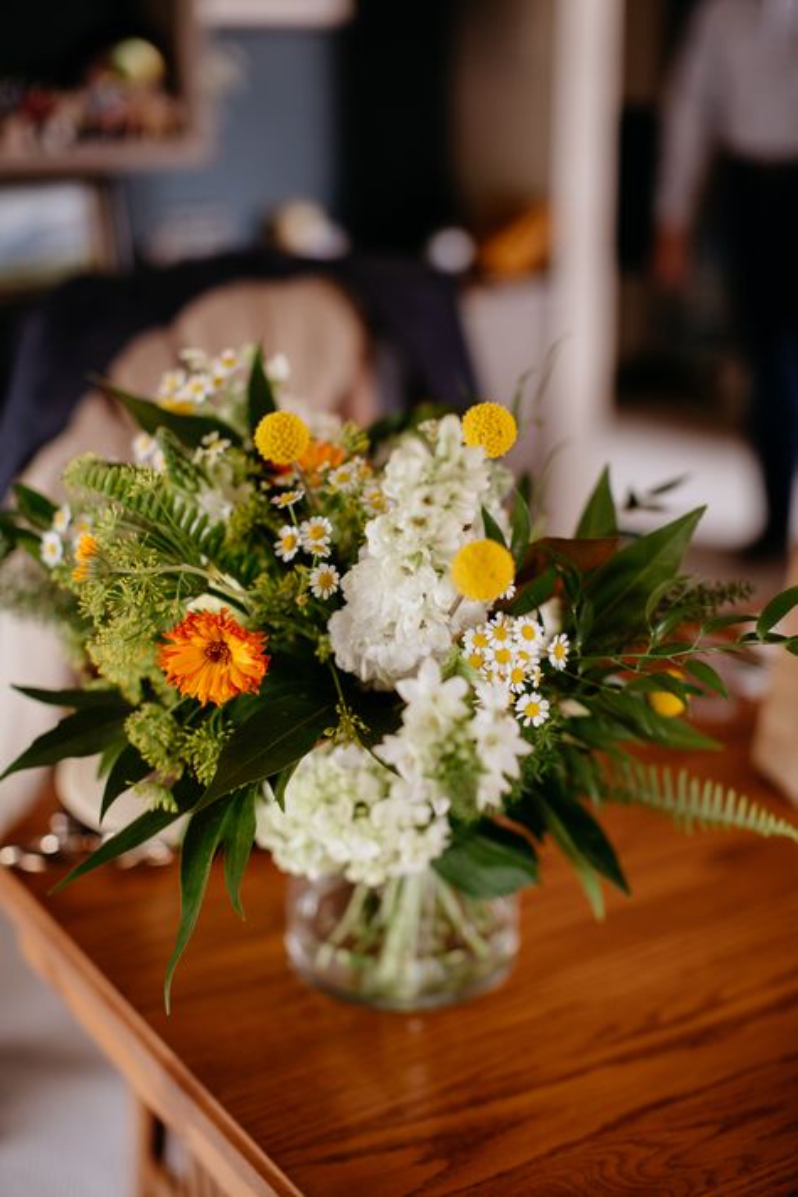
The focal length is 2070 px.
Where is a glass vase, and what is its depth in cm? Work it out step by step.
Position in the image: (399, 940)
Endpoints: (287, 931), (517, 948)
Size in the image = sqrt((517 - 287)^2 + (948 - 931)^2) = 231 px
Actual size ≈ 12.8 cm
Depth = focal length * actual size / size in the image = 2070 * 12.8 / 231 = 114.7 cm
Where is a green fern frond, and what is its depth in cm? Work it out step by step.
Position in the image: (152, 505)
Endpoints: (73, 462), (219, 547)
Size in the image = sqrt((219 - 73)^2 + (547 - 462)^2) = 169 px
Actual size ≈ 8.3 cm
Depth = focal length * actual size / size in the image = 2070 * 8.3 / 169 = 101.7 cm
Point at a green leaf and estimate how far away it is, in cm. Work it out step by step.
Position in the image: (196, 877)
Endpoints: (167, 1012), (216, 803)
Size in the image = sqrt((216 - 167)^2 + (1012 - 803)^2) = 215 px
Actual size ≈ 10.2 cm
Depth = focal length * actual size / size in the image = 2070 * 10.2 / 215 = 98.2 cm
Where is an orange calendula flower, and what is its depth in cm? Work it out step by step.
Position in the image: (214, 657)
Endpoints: (159, 650), (268, 664)
Size in the image = sqrt((268 - 159)^2 + (664 - 650)^2) = 110 px
Actual size ≈ 5.1 cm
Depth = focal length * actual size / size in the image = 2070 * 5.1 / 110 = 96.0 cm
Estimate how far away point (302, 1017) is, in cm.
113.1
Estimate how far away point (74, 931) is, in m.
1.20
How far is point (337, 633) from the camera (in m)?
0.99
